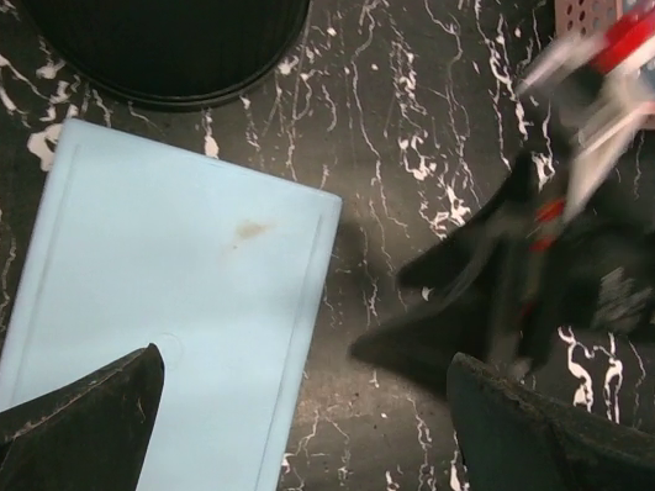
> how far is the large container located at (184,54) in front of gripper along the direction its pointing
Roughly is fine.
27 cm in the pointing direction.
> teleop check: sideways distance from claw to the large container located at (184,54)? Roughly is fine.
For the large container located at (184,54): 9 cm left.
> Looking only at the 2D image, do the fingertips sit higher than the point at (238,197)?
No.
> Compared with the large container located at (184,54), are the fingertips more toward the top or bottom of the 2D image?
The fingertips are nearer the bottom of the 2D image than the large container located at (184,54).
